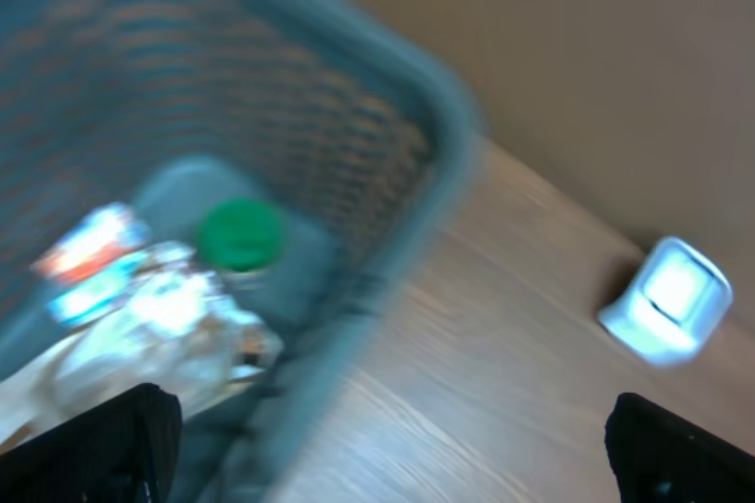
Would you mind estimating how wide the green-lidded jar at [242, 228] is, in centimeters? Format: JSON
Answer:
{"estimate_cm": 7.2}
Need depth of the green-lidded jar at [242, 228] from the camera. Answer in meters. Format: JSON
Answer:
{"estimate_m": 0.404}
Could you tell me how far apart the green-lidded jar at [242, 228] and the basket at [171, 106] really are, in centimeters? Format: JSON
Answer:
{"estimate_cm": 13.9}
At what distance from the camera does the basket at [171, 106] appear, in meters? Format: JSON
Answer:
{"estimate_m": 0.424}
